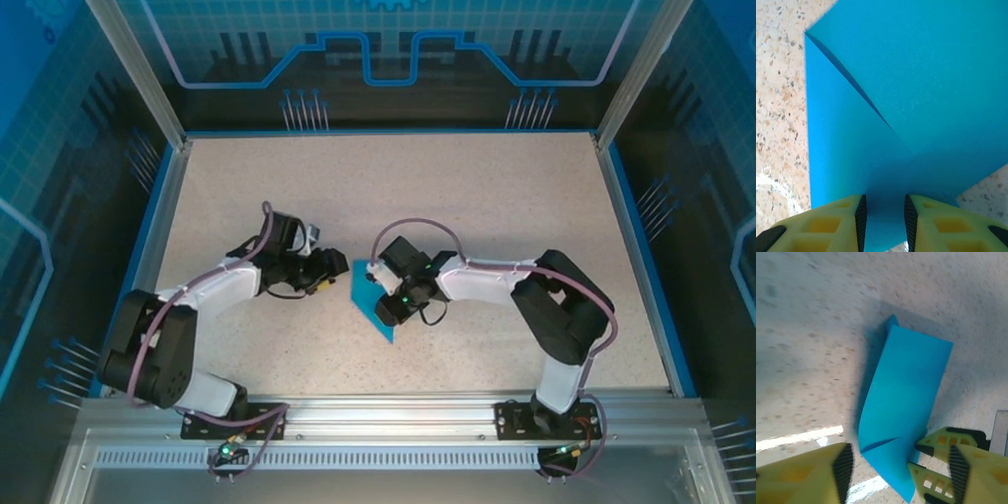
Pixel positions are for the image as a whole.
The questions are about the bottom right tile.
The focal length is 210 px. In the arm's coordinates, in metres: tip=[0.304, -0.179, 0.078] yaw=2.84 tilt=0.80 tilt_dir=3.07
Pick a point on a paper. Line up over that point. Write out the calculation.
Paper: pixel (906, 388)
Where the gripper would land: (830, 406)
Error right in the picture ≈ 0.069 m
Error up in the picture ≈ -0.005 m (measured parallel to the ground, though from here the point appears above the landing spot)
Picture right, in the arm's axes = (cos(yaw), sin(yaw)) = (cos(2.84), sin(2.84)) = (-0.955, 0.297)
Picture up, in the arm's axes = (-sin(yaw), cos(yaw)) = (-0.297, -0.955)
Move = error right * picture right + error up * picture up = 0.069 * (-0.955, 0.297) + (-0.005) * (-0.297, -0.955) = (-0.064, 0.025) m
New position = tip + move = (0.304, -0.179) + (-0.064, 0.025) = (0.240, -0.154) m
Distance to move = sqrt((-0.064)^2 + 0.025^2) = 0.069 m
Lined up before the move (within 0.02 m)? 0.069 >= 0.02, so no
